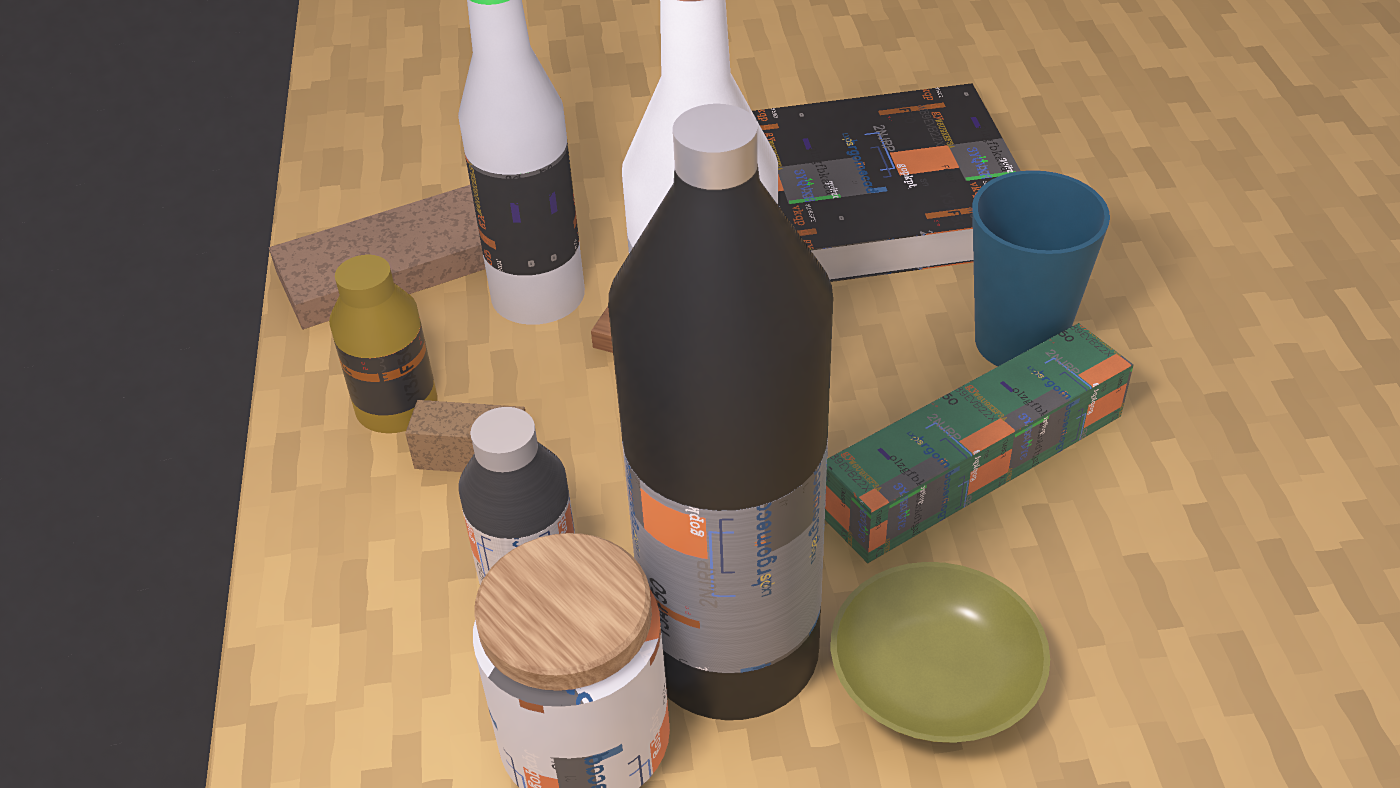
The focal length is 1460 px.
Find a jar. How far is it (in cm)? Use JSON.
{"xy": [572, 664], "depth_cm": 59.6}
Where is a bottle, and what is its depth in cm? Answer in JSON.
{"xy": [726, 423], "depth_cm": 55.7}
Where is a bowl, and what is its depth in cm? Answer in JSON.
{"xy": [940, 652], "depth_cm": 72.1}
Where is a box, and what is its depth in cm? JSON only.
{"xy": [397, 235], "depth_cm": 94.2}
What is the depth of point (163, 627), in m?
1.569
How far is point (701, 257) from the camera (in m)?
0.526
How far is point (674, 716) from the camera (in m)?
0.705
